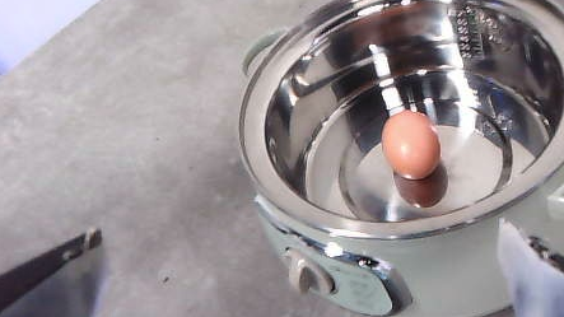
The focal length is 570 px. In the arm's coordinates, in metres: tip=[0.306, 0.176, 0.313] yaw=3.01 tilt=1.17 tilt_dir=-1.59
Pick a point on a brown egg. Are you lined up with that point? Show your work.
Brown egg: at (413, 143)
Spot straight below the gripper: below the picture
Offset right in the picture ≈ 0.028 m
Offset up in the picture ≈ 0.208 m
Picture right, in the arm's axes = (cos(yaw), sin(yaw)) = (cos(3.01), sin(3.01)) = (-0.991, 0.131)
Picture up, in the arm's axes = (-sin(yaw), cos(yaw)) = (-0.131, -0.991)
Move = offset right × picture right + offset up × picture up = 0.028 × (-0.991, 0.131) + 0.208 × (-0.131, -0.991) = (-0.055, -0.202) m
Target = tip + move = (0.306, 0.176) + (-0.055, -0.202) = (0.251, -0.026) m
Length of the move = √((-0.055)² + (-0.202)²) = 0.209 m
Lined up (within 0.02 m)? 0.209 ≥ 0.02, so no
